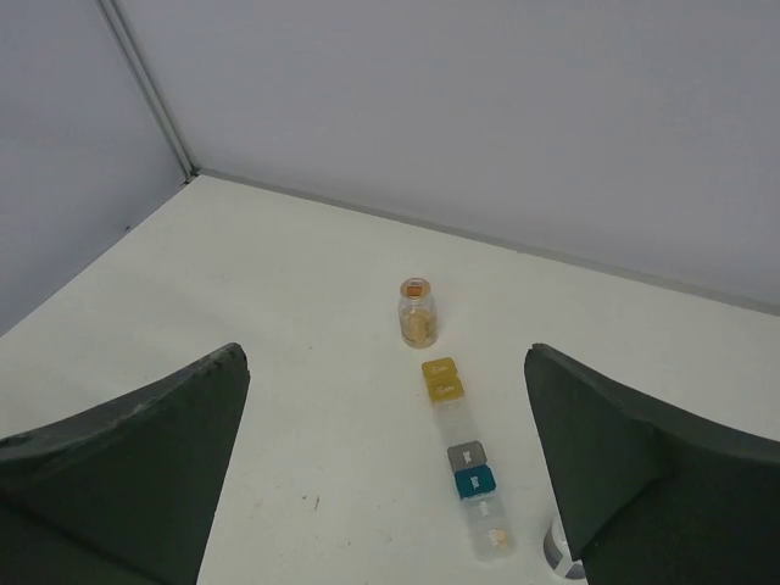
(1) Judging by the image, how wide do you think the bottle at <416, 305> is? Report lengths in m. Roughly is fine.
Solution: 0.05
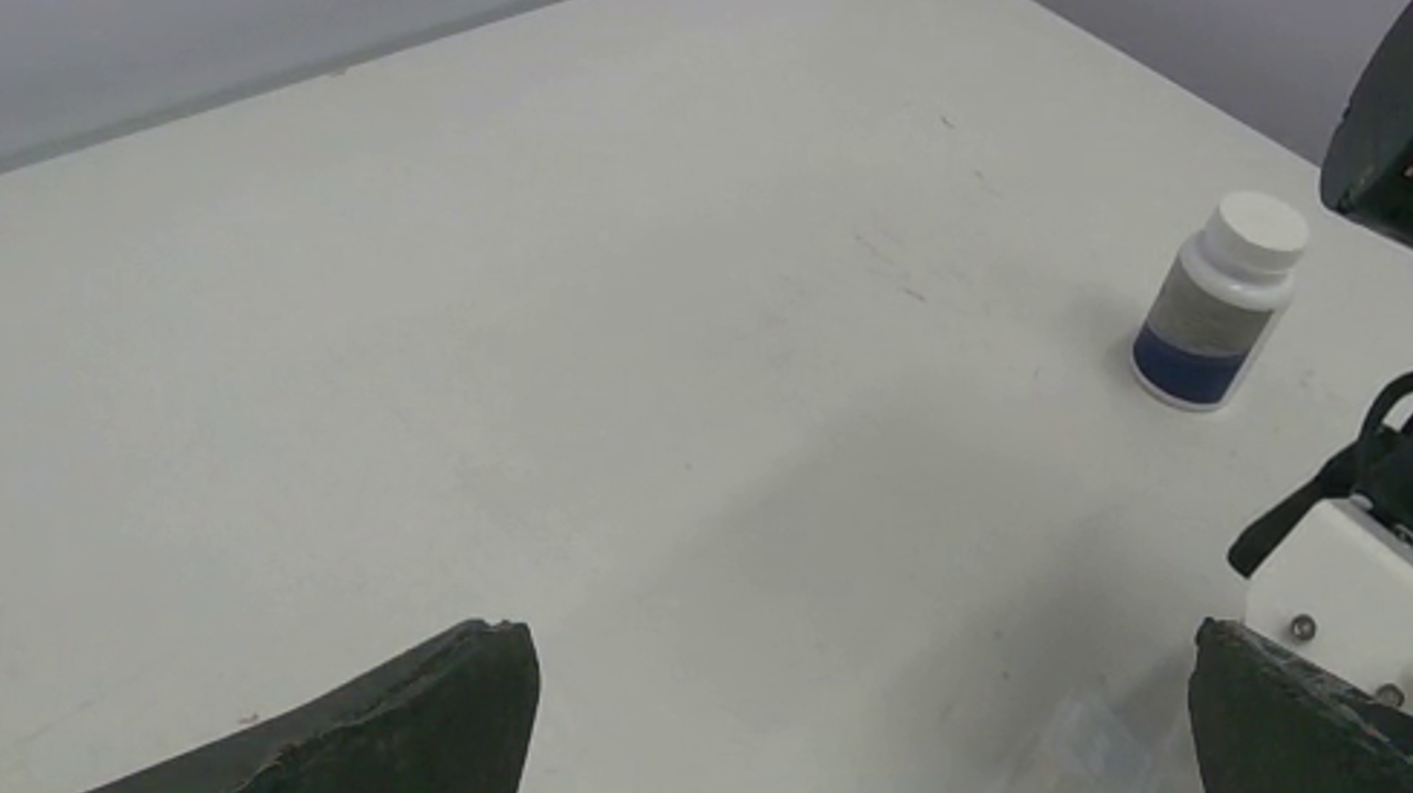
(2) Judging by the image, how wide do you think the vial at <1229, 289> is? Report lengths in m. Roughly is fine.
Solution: 0.05
